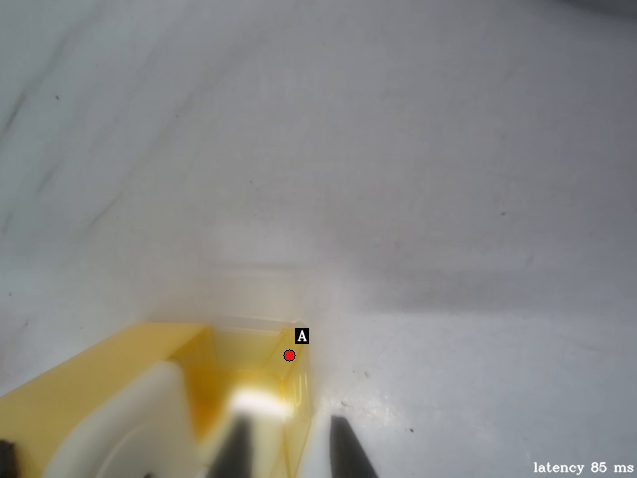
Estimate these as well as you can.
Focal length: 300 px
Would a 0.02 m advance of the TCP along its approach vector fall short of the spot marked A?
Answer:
yes
